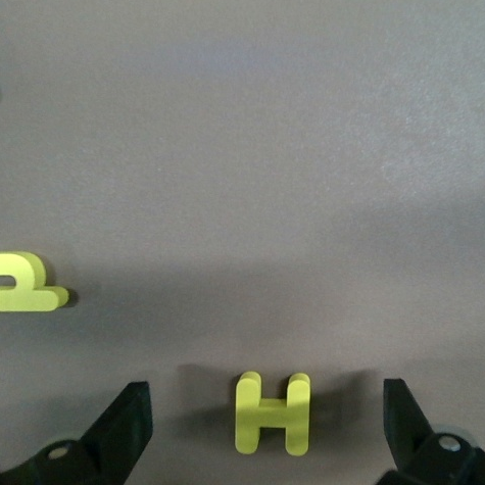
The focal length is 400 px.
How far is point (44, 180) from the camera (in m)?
0.160
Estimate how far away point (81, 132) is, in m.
0.159
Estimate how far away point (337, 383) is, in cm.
16.5
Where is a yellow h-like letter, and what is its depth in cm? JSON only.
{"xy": [256, 413], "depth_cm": 15.7}
